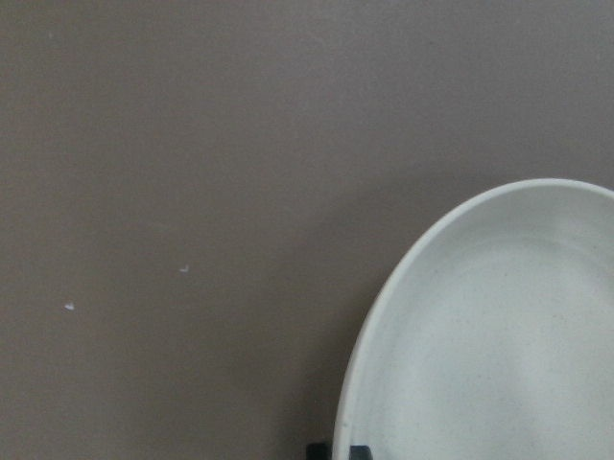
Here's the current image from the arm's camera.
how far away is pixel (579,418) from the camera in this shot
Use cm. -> Approximately 19.2cm.
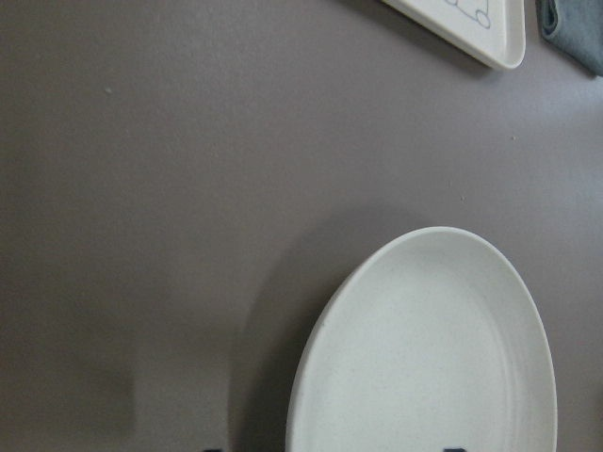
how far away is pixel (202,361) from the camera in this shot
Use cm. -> Approximately 18.9cm.
